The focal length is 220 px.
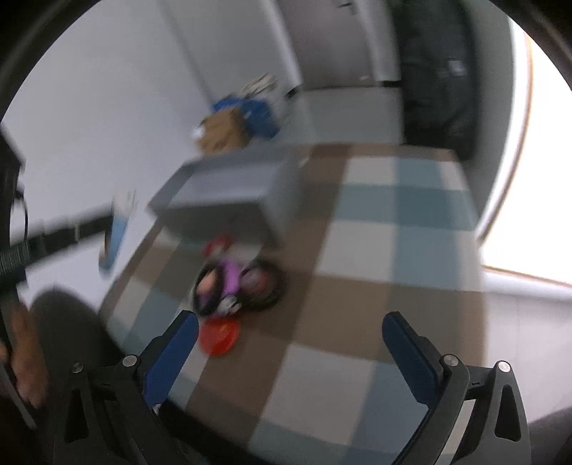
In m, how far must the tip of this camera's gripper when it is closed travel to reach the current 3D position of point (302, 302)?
0.046

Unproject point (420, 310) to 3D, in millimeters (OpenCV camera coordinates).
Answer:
(95, 45, 139)

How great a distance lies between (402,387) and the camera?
0.111 meters

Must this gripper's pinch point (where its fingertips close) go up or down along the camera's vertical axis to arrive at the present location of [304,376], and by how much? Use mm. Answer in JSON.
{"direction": "down", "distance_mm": 52}

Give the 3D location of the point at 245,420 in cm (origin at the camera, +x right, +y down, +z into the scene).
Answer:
(-3.4, 12.4, 12.2)

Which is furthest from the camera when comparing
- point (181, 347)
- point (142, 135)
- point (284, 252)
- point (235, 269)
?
point (142, 135)

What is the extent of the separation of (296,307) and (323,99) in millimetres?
2138

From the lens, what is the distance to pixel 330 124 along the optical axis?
130.9cm

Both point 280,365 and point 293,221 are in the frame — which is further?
point 293,221

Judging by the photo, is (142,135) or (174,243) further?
(142,135)

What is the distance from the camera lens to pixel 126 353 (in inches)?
7.08

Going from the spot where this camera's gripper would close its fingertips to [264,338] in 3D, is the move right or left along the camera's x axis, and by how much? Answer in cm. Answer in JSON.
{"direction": "left", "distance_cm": 2.3}

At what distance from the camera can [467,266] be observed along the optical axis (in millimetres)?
143

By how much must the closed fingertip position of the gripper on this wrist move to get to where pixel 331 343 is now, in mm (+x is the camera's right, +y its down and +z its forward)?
(27, 31, 17)

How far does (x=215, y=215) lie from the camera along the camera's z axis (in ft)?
0.666

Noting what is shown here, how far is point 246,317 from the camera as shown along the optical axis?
0.178 metres

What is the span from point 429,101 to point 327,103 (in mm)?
1662

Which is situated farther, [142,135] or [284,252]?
[142,135]

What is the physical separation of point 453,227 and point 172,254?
325 mm

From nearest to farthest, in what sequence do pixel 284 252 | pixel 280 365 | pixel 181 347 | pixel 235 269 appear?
pixel 181 347 → pixel 280 365 → pixel 235 269 → pixel 284 252

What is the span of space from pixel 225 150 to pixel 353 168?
1036mm

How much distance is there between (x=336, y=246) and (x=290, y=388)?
12.6 cm

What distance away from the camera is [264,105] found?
3.972 ft

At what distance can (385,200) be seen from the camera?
216 millimetres

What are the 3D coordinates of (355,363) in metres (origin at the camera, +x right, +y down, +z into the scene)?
(0.043, 0.078, 0.132)

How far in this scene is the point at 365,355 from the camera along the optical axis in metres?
0.133

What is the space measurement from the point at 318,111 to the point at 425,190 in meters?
1.691
